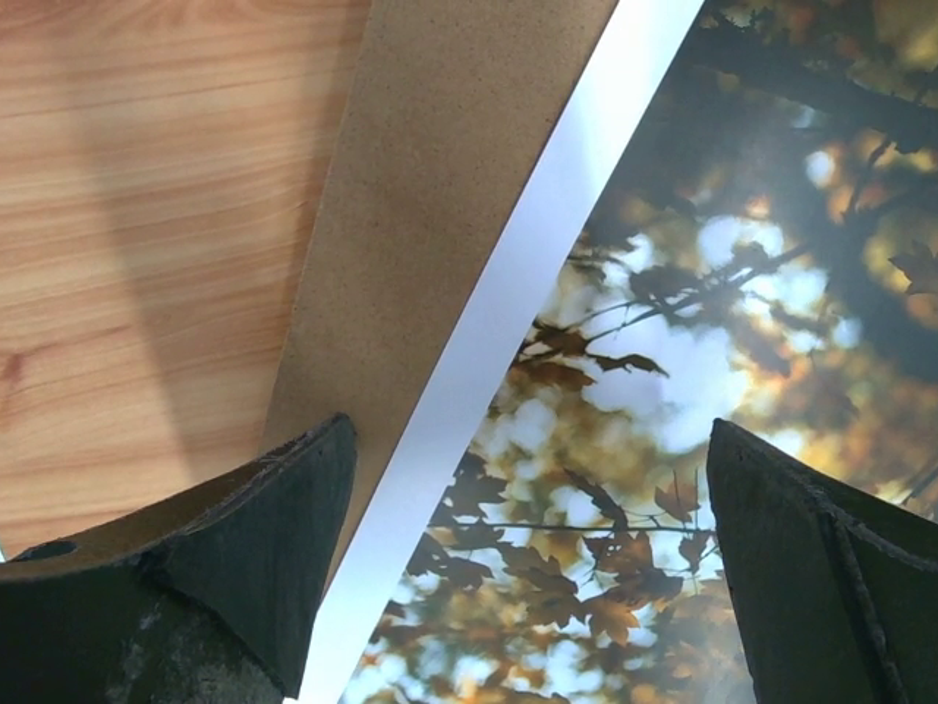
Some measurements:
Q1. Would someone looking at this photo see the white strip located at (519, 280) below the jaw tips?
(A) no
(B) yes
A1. (A) no

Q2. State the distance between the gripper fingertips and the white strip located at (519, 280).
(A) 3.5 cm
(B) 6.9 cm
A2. (A) 3.5 cm

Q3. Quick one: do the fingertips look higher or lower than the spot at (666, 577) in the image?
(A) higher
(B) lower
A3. (A) higher

